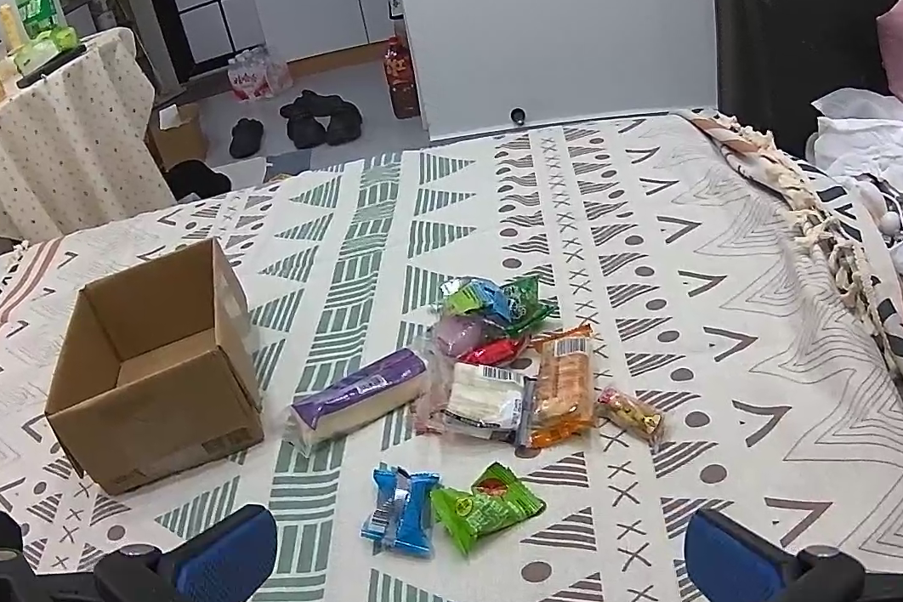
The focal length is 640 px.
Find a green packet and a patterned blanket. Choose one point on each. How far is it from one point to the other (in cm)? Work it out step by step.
Green packet: at (496, 502), depth ~ 39.3 cm
Patterned blanket: at (724, 322), depth ~ 50.3 cm
Offset across the image ~ 22.8 cm
Depth offset = 50.3 - 39.3 = 11.0 cm
Straight-line distance = sqrt(offset across the image**2 + depth offset**2) = sqrt(22.8**2 + 11.0**2) = 25.3 cm
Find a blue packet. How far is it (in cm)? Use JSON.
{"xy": [402, 518], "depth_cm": 39.7}
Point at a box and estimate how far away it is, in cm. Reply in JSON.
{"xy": [152, 383], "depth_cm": 41.1}
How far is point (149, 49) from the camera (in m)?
2.96
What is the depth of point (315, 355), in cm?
56.1
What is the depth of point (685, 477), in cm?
40.5
